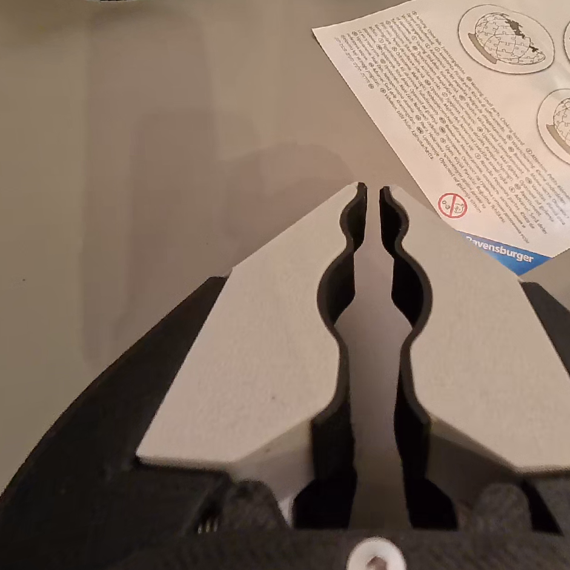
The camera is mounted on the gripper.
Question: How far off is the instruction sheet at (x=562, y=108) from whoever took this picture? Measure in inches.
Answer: 7.9 in

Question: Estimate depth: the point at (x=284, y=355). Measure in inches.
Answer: 3.2 in

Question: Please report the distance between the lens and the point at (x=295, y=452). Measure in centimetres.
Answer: 7.1 cm

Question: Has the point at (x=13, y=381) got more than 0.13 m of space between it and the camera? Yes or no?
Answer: yes

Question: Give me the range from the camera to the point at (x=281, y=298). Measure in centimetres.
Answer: 9.3 cm

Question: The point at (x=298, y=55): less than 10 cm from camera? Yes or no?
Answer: no

